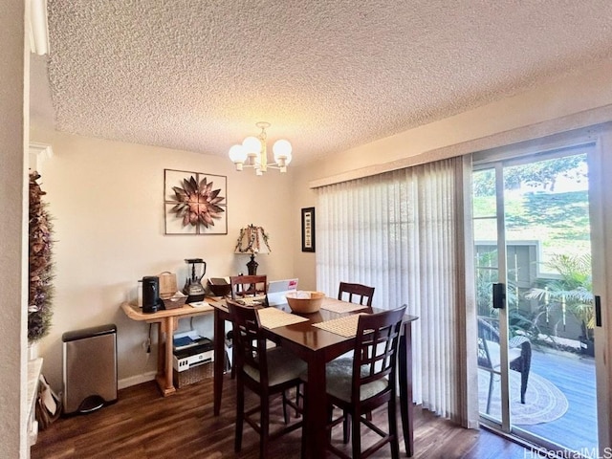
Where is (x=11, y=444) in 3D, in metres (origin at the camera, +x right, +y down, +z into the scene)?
(-0.76, 0.55, 0.76)

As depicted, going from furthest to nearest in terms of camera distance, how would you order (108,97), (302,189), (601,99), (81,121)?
(302,189) > (81,121) > (108,97) > (601,99)

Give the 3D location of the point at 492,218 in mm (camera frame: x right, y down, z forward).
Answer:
(1428, -84, 2260)

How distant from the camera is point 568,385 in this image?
2.01m

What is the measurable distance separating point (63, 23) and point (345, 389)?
2.33 m

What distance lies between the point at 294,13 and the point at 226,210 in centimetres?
258

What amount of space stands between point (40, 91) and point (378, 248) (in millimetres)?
2874

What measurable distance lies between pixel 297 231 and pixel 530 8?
10.3 ft

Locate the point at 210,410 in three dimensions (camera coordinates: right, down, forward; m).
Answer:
(-0.80, 1.52, 2.48)

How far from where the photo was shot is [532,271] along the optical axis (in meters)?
2.12

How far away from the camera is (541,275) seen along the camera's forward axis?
2.08 metres

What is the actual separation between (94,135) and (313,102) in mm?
2124

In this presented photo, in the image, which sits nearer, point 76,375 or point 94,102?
point 94,102

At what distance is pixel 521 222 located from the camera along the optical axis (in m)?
2.16

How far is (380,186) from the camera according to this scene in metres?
2.93

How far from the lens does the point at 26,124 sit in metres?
0.83

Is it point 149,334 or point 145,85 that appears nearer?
point 145,85

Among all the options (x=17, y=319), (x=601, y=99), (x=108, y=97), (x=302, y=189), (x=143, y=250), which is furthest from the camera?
(x=302, y=189)

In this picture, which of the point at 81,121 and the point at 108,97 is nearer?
the point at 108,97

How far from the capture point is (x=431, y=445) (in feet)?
6.72

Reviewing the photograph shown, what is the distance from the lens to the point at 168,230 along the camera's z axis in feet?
10.5

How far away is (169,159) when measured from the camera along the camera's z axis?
3230mm

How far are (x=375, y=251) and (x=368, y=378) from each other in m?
1.48
